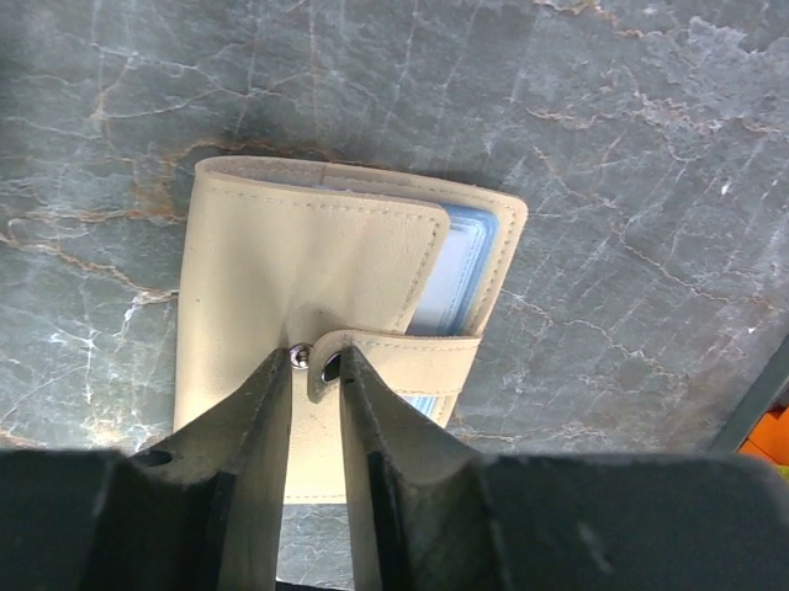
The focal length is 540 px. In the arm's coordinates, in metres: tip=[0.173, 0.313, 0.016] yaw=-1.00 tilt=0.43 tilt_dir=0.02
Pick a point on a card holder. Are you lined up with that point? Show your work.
Card holder: at (314, 272)
Spot straight below the gripper: (310, 357)
Error right in the picture: about 0.001 m
Error up in the picture: about 0.026 m
Picture right, in the arm's axes = (cos(yaw), sin(yaw)) = (cos(-1.00), sin(-1.00)) = (0.540, -0.841)
Picture up, in the arm's axes = (-sin(yaw), cos(yaw)) = (0.841, 0.540)
Move = error right * picture right + error up * picture up = 0.001 * (0.540, -0.841) + 0.026 * (0.841, 0.540) = (0.022, 0.013) m
Target = tip + move = (0.173, 0.313) + (0.022, 0.013) = (0.195, 0.326) m
Length of the move = sqrt(0.022^2 + 0.013^2) = 0.026 m
Lined up (within 0.02 m)? 0.026 >= 0.02, so no
